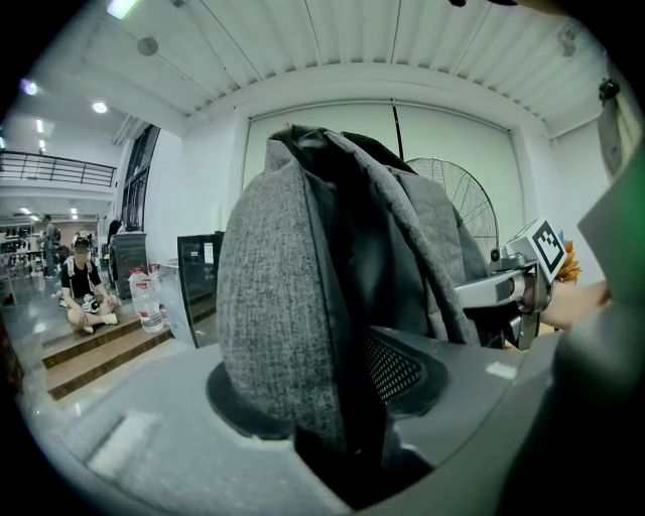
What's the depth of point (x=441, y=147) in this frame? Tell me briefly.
The z-distance from the camera to point (x=441, y=147) is 3.9 ft.
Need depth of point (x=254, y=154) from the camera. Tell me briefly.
The z-distance from the camera to point (x=254, y=154) is 5.1 ft.
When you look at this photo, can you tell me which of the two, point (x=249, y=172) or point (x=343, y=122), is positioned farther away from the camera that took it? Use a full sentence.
In terms of distance to the camera, between point (x=249, y=172) and point (x=343, y=122) the larger belongs to point (x=249, y=172).
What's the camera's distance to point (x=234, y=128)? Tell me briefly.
The camera is separated from point (x=234, y=128) by 4.4 ft.
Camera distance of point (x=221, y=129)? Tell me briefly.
Along the camera's viewing axis, point (x=221, y=129) is 4.5 ft out.
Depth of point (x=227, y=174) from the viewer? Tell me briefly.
Measured from the camera, point (x=227, y=174) is 4.6 ft away.
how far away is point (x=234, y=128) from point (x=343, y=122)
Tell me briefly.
As the crow flies, point (x=343, y=122) to point (x=234, y=128) is 4.2 ft.
